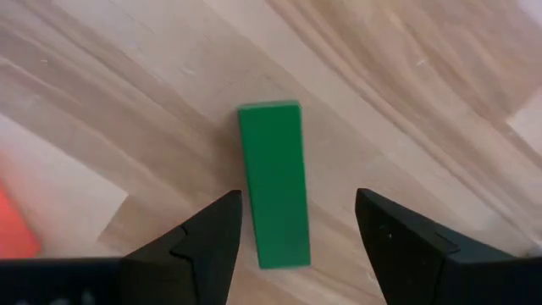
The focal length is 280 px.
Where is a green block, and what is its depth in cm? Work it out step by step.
Position in the image: (269, 119)
Opposite edges: (249, 186), (304, 182)
Span in pixels = sqrt((304 - 249)**2 + (186 - 182)**2) = 55 px
Actual span ~ 2.3 cm
Distance from the camera = focal length * actual span / span in pixels = 280 * 2.3 / 55 = 11.7 cm
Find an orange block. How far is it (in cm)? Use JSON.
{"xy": [19, 245], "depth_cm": 12.9}
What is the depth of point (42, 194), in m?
0.130
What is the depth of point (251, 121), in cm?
10.7
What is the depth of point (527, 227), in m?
0.144
